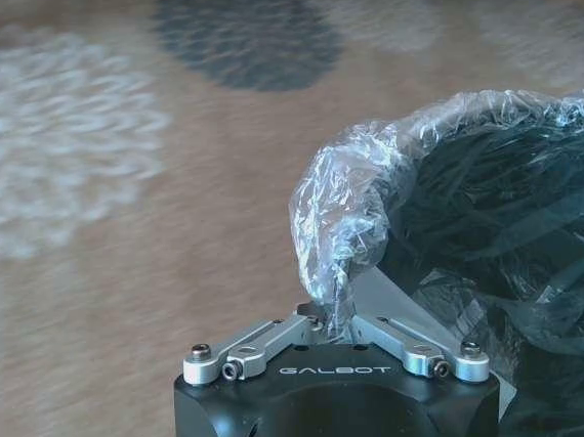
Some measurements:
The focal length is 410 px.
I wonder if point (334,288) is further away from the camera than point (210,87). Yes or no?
No
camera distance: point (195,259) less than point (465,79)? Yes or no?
Yes
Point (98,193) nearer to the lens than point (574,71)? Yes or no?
Yes
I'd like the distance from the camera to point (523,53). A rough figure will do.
Close to 0.98m.
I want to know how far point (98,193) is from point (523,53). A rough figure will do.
Straight line: 1.01m.
